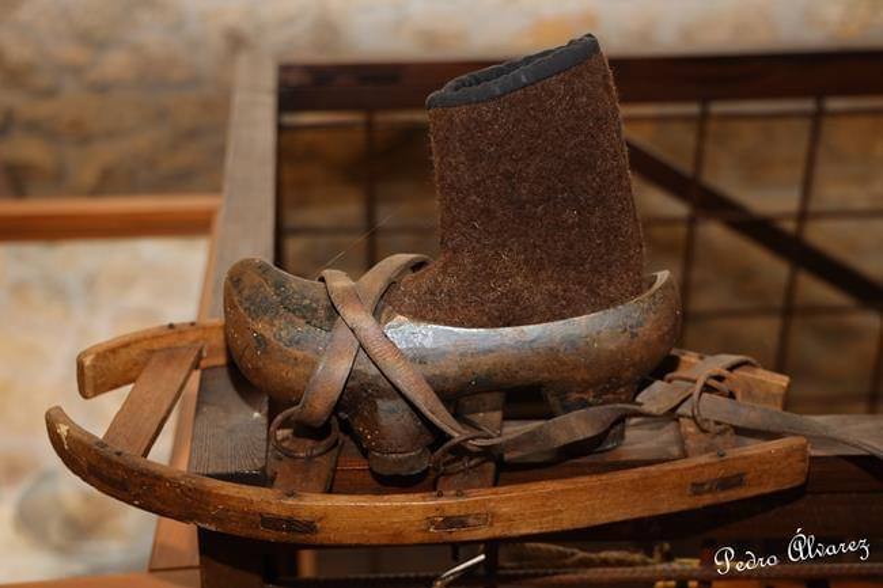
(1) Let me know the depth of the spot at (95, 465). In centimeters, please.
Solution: 129.1 centimeters
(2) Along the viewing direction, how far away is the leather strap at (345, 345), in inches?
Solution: 49.7 inches
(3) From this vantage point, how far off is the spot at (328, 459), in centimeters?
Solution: 130.4 centimeters
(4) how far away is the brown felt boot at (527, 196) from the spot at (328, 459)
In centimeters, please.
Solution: 23.1 centimeters
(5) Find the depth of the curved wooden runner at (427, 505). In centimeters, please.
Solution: 124.3 centimeters
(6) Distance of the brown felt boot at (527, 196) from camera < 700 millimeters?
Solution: No
